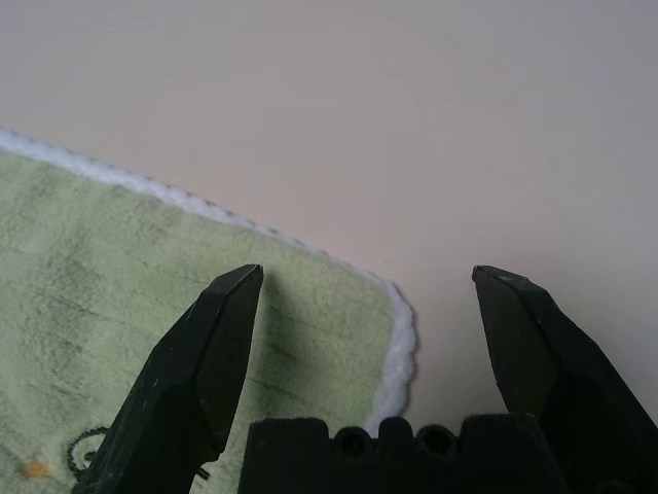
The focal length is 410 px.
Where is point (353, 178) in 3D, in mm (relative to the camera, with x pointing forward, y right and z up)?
(158, 11, 27)

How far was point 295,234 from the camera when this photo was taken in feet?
0.478

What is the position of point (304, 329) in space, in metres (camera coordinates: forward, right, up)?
(0.133, -0.006, -0.027)

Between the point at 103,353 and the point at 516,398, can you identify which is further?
the point at 103,353

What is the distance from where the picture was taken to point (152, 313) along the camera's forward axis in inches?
5.39

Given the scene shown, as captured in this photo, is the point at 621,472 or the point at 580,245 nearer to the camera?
the point at 621,472

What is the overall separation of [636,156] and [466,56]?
0.264ft

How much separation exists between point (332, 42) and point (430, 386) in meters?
0.159

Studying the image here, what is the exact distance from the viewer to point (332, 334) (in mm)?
131

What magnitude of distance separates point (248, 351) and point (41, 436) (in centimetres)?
8.1

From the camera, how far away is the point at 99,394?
0.425 feet

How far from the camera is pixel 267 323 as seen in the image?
0.136 m

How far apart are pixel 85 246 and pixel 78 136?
0.057 m

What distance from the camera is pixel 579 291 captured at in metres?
0.131

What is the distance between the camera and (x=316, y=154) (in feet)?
0.540

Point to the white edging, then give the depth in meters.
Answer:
(399, 307), 0.130 meters

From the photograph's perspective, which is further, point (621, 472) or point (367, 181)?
point (367, 181)

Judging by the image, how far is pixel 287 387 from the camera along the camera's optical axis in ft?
0.424
